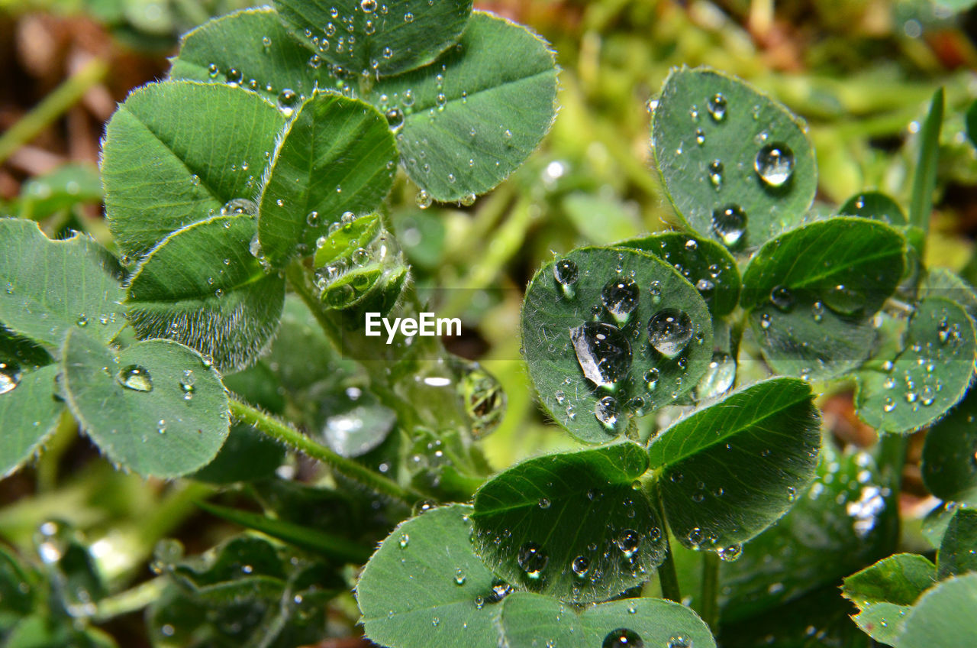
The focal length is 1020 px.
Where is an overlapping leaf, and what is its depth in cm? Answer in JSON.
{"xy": [623, 349], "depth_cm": 5.4}
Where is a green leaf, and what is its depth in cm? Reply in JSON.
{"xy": [572, 525], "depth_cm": 5.4}
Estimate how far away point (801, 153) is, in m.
0.06
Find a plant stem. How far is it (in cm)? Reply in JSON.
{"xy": [323, 453], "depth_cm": 6.1}
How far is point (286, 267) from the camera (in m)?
0.06
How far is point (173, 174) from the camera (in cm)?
5.8
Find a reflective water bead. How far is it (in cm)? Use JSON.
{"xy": [602, 352], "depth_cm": 5.4}
